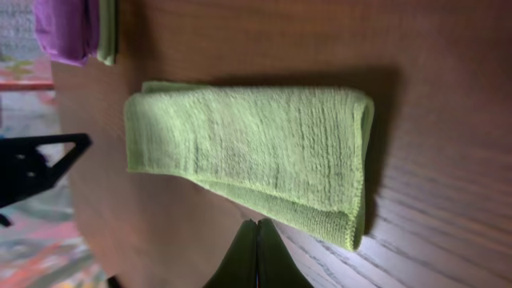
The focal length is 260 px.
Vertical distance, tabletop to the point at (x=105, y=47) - 18mm
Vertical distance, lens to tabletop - 163mm
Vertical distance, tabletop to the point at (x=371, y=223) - 0mm
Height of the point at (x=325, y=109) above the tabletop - 20mm
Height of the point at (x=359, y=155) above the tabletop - 17mm
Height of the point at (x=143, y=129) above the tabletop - 24mm
